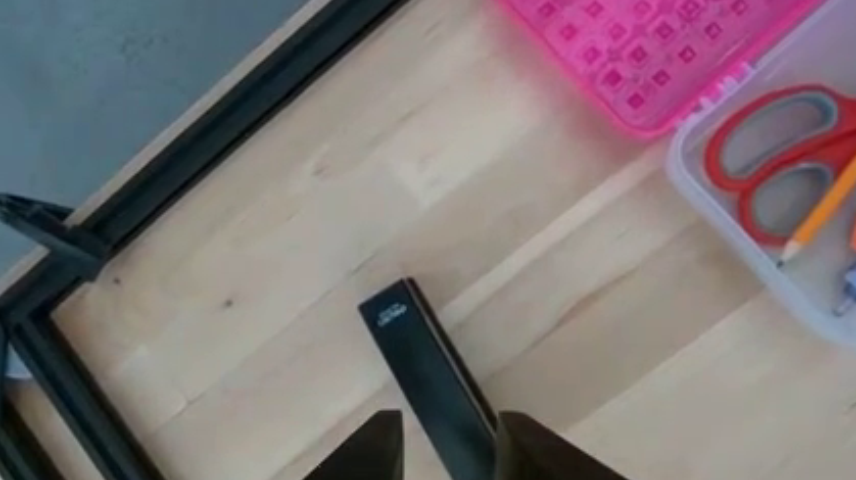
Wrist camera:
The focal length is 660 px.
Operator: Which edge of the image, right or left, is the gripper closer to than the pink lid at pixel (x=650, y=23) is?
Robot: left
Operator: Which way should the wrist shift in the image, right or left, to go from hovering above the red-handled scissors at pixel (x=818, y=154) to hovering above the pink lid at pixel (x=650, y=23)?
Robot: left
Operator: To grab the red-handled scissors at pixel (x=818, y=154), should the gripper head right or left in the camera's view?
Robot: right
